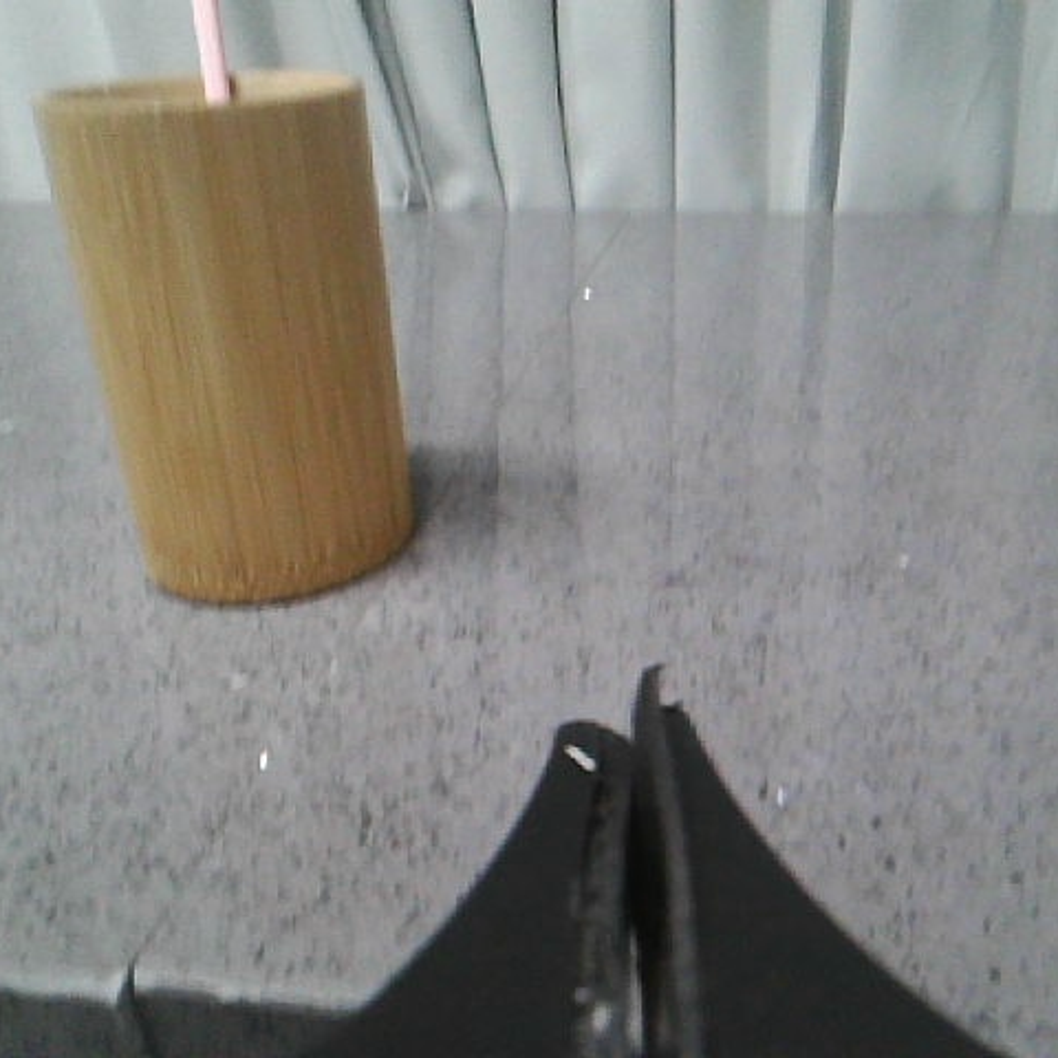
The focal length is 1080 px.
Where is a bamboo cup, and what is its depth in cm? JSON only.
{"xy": [219, 221], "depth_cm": 26.0}
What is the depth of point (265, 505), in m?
0.292
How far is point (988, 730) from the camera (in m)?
0.249
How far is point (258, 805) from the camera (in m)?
0.233
